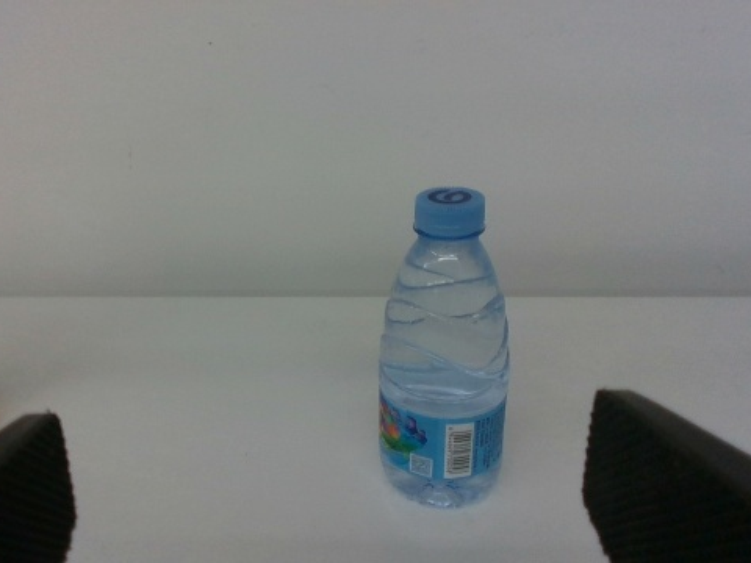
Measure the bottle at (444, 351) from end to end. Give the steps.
Actual size ~ 16.4 cm
Edge pixels: (444, 188), (444, 507)
Apparent size = 507 - 188 = 319 px
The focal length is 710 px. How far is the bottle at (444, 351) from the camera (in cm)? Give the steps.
Depth = focal length * actual size / apparent size = 710 * 16.4 / 319 = 36.5 cm
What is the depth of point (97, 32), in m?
0.58
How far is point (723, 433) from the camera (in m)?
0.43
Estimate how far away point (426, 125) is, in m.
0.60
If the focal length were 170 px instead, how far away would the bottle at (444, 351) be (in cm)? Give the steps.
Depth = focal length * actual size / apparent size = 170 * 16.4 / 319 = 8.7 cm
